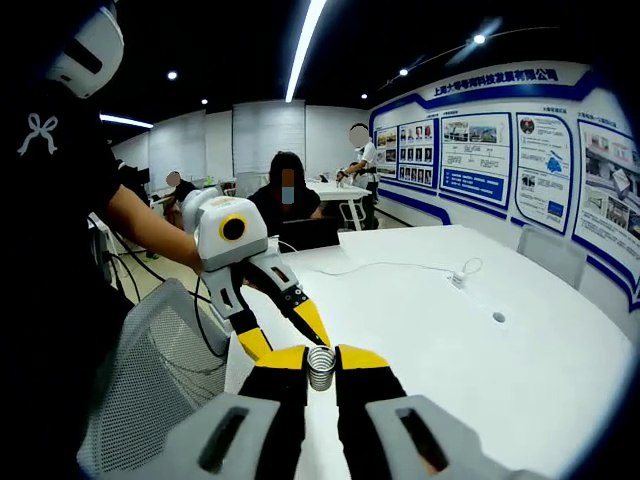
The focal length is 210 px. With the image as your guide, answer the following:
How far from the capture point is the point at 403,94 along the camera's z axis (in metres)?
2.82

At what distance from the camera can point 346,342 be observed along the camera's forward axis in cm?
36.1

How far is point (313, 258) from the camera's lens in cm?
70.3

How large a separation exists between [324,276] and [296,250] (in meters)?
0.21

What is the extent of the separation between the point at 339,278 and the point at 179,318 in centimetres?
41.5

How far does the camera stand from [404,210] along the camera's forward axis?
365.7 centimetres

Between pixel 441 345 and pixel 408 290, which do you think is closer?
pixel 441 345

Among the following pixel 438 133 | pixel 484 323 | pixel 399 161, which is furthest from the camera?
pixel 399 161

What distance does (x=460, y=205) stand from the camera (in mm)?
2272

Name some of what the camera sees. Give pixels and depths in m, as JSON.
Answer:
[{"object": "spring", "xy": [321, 368], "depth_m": 0.100}]

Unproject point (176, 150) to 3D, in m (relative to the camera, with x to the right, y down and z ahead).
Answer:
(-3.421, -2.261, 3.617)

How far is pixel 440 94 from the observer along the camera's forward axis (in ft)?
6.66

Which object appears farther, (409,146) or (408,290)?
(409,146)

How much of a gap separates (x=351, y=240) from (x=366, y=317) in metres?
0.46

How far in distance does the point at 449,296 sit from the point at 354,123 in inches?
195.42

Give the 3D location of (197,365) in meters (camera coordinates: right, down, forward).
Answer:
(-0.216, 0.201, 0.270)

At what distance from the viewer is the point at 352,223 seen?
269.9cm

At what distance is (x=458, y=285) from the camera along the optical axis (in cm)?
49.7
